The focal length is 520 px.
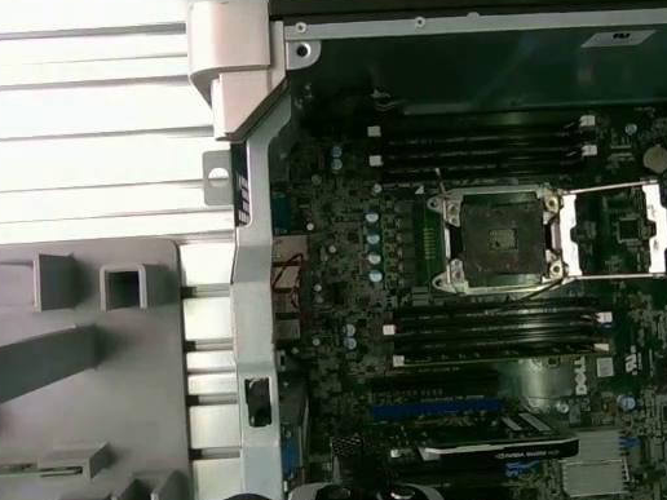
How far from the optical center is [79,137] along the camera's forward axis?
1.252 feet

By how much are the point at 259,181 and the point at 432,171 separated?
172mm

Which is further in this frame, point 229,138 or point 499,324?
point 499,324

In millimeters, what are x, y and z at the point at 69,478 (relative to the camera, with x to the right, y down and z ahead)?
(-191, 165, 364)

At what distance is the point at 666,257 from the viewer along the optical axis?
0.320 m

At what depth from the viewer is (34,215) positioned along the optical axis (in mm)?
379

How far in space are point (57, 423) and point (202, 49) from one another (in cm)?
29.6

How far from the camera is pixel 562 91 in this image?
33.5 cm

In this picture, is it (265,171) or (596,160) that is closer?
(265,171)

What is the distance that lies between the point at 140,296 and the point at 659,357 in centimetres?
37.5

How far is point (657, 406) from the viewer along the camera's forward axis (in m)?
0.362

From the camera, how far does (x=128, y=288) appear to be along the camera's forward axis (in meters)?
0.359

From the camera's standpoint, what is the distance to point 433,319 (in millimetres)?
359

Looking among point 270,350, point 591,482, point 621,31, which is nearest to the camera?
point 270,350

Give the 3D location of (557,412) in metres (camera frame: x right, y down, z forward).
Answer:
(0.158, 0.115, 0.360)

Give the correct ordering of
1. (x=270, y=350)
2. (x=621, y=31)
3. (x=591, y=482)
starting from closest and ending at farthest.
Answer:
(x=270, y=350) < (x=621, y=31) < (x=591, y=482)

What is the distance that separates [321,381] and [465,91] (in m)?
0.215

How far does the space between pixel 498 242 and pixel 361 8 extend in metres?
0.204

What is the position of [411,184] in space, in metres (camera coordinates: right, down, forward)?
(0.055, -0.046, 0.363)

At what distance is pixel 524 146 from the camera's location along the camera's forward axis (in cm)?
36.4

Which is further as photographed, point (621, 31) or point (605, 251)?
point (605, 251)

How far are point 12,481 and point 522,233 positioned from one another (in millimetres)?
407

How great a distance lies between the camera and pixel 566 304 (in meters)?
0.360
